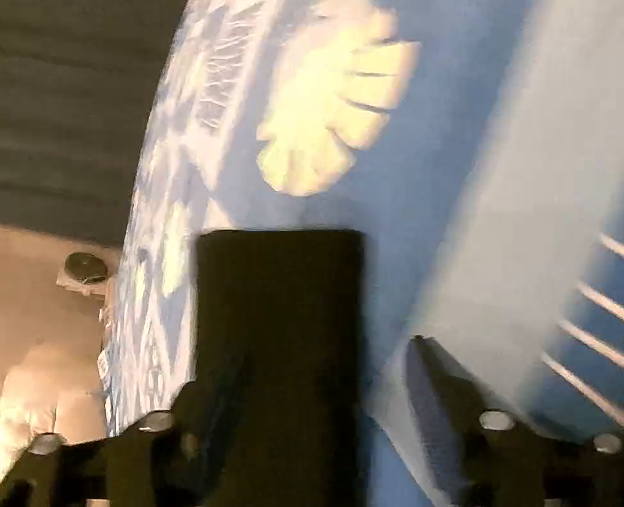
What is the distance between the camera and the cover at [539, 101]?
About 6.5 cm.
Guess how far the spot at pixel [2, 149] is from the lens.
About 220.9 cm.
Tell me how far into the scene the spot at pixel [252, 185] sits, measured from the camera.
About 19.9 cm.
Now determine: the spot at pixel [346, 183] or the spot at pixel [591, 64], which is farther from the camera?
The spot at pixel [346, 183].
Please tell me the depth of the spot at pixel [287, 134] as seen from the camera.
About 16.8 cm.
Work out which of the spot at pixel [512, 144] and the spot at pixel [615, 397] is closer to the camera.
The spot at pixel [615, 397].
